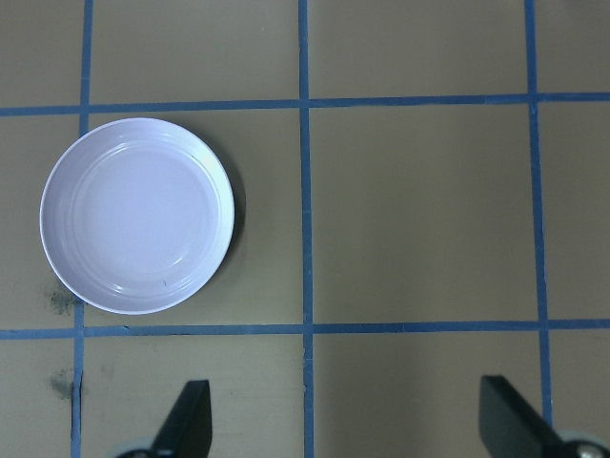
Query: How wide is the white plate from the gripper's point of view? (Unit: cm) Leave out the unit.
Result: 19.6
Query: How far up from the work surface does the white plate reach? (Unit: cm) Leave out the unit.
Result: 2.2
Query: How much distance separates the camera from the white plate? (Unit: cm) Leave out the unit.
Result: 46.3
